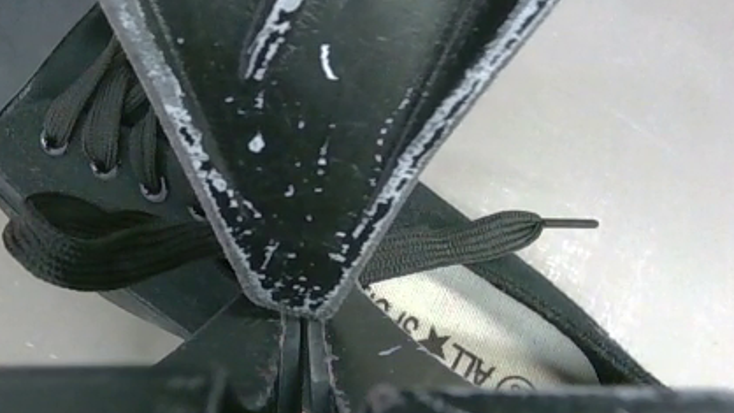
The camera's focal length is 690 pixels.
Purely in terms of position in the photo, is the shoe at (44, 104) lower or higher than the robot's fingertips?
Higher.
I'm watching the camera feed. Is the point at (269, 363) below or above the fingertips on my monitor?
Below.
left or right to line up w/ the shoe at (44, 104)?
Left.
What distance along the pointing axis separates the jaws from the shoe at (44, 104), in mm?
57 mm.
